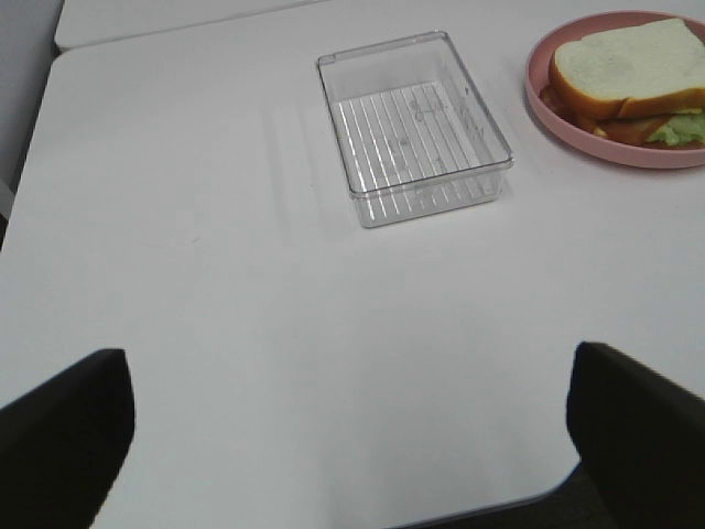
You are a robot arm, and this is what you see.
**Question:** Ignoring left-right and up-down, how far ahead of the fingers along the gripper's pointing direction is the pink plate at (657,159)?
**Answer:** 13.3 in.

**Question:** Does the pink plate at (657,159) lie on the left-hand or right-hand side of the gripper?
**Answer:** Right.

